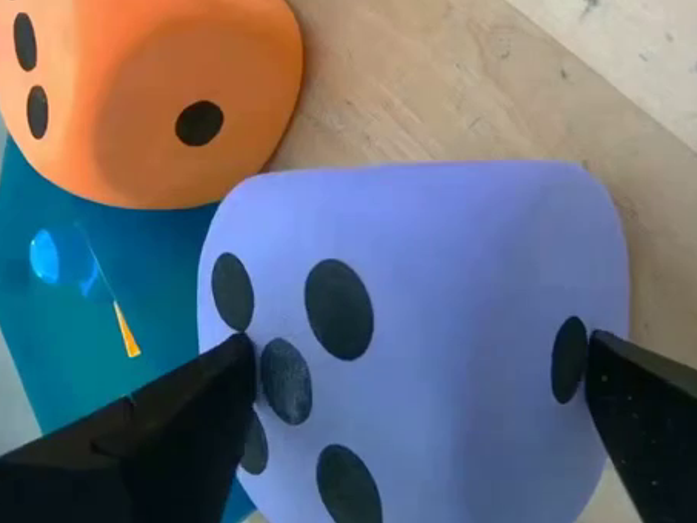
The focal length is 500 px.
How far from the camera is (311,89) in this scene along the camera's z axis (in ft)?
0.546

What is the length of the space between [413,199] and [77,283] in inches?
10.35

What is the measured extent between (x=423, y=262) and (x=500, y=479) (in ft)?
0.130

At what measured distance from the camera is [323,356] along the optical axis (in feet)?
0.290

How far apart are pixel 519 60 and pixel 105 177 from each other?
12.9 centimetres

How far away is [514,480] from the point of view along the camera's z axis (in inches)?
3.29

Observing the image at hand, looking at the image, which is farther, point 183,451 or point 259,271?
point 259,271

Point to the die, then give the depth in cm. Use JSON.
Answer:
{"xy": [414, 342], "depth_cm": 7.5}

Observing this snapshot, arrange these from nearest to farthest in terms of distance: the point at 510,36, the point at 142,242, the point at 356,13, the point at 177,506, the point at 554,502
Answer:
1. the point at 177,506
2. the point at 554,502
3. the point at 510,36
4. the point at 356,13
5. the point at 142,242

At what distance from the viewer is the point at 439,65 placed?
0.135 meters

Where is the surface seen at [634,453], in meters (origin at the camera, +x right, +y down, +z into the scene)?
(0.050, 0.033, 0.083)

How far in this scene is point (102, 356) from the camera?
28.1 centimetres

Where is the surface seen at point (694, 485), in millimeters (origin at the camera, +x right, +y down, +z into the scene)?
(51, 33, 69)

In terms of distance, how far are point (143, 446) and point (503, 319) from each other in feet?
0.177

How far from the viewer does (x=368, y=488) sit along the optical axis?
0.283 feet

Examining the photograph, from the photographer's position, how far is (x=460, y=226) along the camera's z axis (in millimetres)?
76

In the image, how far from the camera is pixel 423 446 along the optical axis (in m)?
0.077

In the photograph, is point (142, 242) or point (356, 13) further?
point (142, 242)
